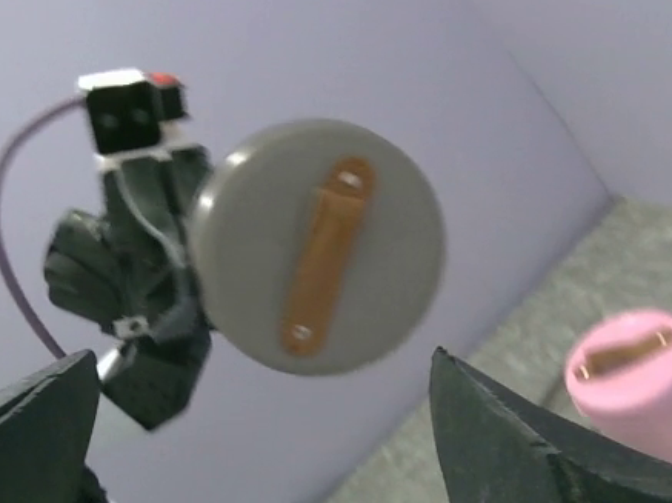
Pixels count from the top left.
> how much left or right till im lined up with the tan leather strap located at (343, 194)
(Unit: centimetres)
3 cm right or so.
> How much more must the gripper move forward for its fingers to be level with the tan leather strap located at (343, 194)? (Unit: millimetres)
I'd say 98 mm.
